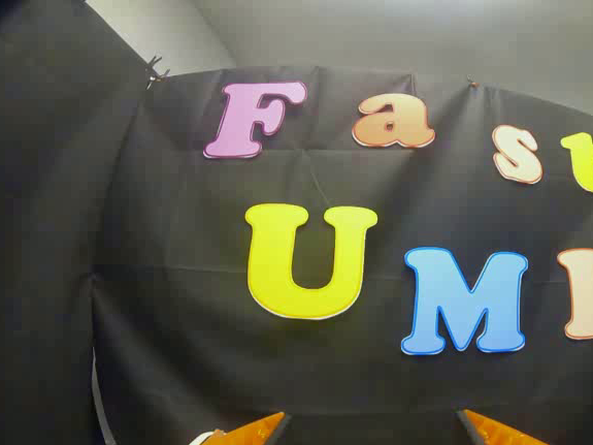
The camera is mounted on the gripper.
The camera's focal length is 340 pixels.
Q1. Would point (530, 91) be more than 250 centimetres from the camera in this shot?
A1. no

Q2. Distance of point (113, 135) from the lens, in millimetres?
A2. 945 millimetres from the camera.

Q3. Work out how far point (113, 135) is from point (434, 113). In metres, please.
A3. About 0.991 metres, straight-line.

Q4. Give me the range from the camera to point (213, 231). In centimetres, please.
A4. The camera is 83.6 centimetres from point (213, 231).

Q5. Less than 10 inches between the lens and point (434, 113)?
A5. no

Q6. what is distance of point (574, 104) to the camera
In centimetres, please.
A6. Roughly 106.6 centimetres.

